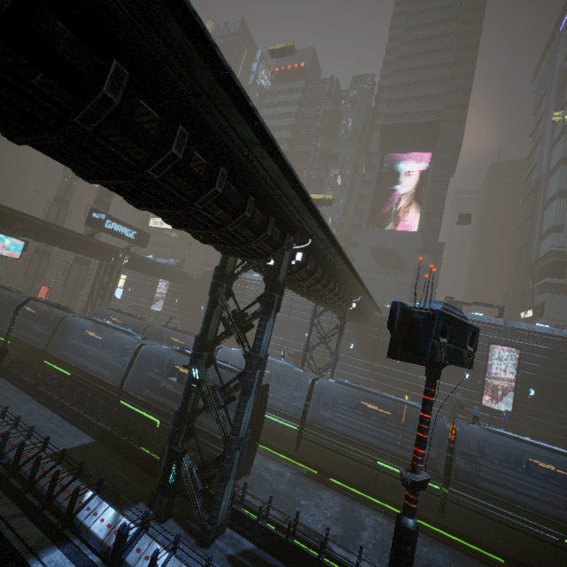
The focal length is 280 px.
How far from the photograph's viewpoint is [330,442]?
17.7 metres

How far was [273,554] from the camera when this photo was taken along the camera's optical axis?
1005cm

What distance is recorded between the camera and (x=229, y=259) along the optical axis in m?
12.4

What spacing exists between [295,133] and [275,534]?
209ft

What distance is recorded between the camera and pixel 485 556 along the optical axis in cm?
1441

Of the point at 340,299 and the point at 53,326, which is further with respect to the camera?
the point at 53,326

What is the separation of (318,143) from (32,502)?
208ft

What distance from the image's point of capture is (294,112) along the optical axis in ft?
196

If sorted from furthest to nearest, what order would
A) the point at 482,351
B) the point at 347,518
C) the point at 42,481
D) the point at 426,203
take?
the point at 426,203 → the point at 482,351 → the point at 347,518 → the point at 42,481

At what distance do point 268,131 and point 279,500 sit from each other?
1734cm

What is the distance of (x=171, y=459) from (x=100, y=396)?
9152mm

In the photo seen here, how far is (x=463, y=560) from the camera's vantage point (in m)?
14.0

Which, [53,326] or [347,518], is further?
[53,326]

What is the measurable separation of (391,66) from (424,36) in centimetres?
871

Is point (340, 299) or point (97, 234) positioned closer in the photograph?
point (340, 299)

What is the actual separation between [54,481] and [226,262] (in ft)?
31.8

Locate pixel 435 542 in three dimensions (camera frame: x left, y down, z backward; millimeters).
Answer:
(-7930, 13525, -14797)

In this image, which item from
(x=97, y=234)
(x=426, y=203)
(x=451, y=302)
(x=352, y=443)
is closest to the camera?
(x=352, y=443)

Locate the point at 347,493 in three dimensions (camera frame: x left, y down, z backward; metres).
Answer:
(-3.93, 12.88, -17.36)

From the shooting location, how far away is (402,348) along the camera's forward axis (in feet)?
24.2

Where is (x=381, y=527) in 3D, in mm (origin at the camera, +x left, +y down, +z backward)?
(-5158, 12860, -14938)

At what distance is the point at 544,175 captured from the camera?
177 feet

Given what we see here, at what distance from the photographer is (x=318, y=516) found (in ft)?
47.7
